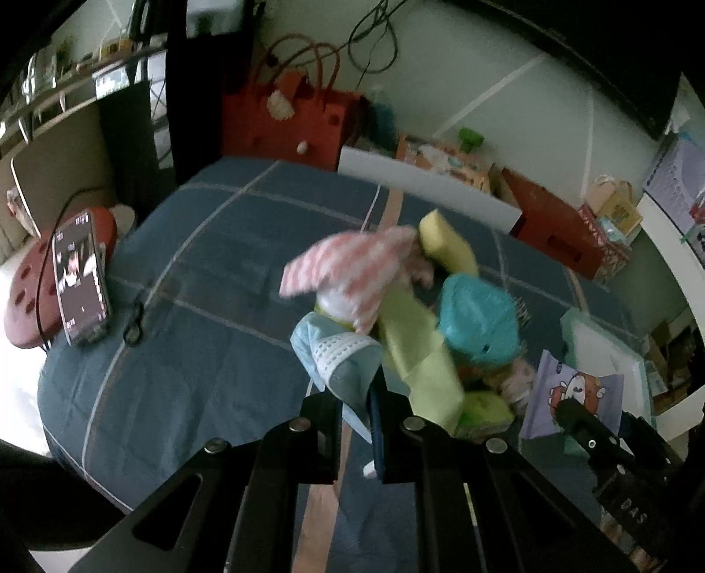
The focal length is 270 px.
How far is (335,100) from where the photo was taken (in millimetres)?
424

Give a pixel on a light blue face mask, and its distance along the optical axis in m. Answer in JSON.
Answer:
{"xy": [335, 353], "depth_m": 0.097}

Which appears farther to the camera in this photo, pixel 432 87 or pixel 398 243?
pixel 432 87

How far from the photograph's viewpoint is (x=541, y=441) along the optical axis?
22.7 centimetres

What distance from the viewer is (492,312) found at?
211mm

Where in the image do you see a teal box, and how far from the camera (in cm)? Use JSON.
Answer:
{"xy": [478, 318], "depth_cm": 20.6}

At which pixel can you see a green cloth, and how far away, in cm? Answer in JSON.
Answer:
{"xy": [419, 348], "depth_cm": 20.8}

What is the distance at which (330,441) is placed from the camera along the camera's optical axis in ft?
0.236

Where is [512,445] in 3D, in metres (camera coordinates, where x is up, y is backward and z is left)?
(-0.152, -0.223, -0.173)

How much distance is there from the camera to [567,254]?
0.541m

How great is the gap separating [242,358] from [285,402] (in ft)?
0.190

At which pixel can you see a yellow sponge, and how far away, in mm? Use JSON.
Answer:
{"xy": [445, 243], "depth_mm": 286}

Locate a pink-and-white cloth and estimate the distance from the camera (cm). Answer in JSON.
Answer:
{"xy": [357, 265], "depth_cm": 18.4}

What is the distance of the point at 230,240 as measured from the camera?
0.306m

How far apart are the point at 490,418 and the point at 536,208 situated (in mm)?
545

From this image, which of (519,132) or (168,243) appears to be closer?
(168,243)

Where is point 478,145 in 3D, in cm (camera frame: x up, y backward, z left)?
(43.6, -59.5, -35.0)

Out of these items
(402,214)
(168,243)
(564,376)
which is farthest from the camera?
(402,214)

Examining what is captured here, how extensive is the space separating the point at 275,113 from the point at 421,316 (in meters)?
0.499

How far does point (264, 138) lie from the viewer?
480 mm

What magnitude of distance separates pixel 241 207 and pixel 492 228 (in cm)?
44.9

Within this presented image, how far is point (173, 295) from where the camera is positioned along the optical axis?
0.248 meters

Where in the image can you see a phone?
(79,282)
